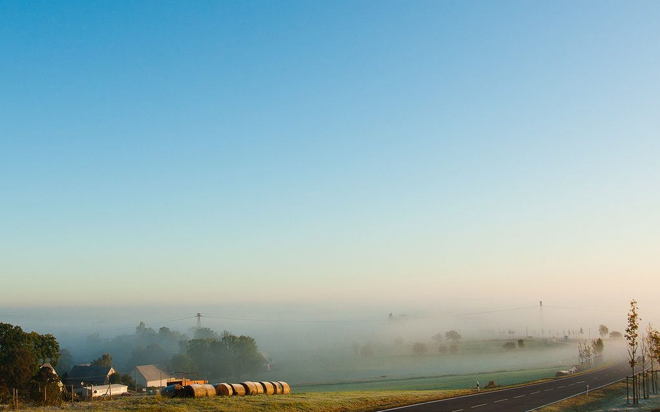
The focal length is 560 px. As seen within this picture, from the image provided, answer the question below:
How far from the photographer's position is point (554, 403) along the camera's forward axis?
47.7 metres

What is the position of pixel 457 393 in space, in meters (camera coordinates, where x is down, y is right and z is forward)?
(19.54, 12.70, 59.26)

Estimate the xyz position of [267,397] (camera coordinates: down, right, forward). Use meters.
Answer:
(15.50, -5.13, 43.88)

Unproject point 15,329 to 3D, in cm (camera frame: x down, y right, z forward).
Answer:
(1649, -4188, 6836)

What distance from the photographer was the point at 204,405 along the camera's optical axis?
3577 cm

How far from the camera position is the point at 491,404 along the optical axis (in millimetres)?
47849

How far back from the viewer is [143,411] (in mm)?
31124

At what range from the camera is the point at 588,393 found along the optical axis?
191 ft

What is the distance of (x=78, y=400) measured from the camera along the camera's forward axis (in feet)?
175

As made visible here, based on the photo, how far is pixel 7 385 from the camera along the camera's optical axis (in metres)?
60.8

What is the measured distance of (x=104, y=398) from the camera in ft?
153

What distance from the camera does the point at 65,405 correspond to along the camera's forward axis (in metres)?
34.5
